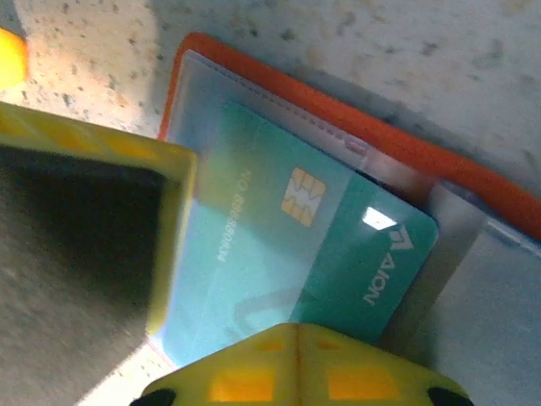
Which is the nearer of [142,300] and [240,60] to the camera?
[142,300]

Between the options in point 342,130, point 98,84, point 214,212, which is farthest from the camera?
point 98,84

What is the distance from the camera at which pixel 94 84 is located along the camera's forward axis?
5.09 inches

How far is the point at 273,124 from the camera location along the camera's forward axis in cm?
8.7

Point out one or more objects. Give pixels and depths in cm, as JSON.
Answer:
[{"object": "holder", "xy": [460, 174], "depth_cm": 7.0}, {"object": "card", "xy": [302, 242], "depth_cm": 8.7}]

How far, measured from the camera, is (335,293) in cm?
8.5

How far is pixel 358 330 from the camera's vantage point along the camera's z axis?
3.32 inches

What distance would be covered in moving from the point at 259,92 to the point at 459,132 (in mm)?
42

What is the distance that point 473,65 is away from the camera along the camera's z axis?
0.218ft

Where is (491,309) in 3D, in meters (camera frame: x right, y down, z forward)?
(0.038, 0.019, 0.069)

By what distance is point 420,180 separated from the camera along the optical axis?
73 millimetres

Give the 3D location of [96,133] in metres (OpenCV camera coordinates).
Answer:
(-0.030, -0.012, 0.072)

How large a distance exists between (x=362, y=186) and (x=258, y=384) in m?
0.040

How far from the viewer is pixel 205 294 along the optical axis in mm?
110

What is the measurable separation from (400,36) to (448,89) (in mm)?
13

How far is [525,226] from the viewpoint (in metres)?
0.066

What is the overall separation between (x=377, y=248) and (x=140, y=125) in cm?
7.9

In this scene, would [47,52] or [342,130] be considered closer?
[342,130]
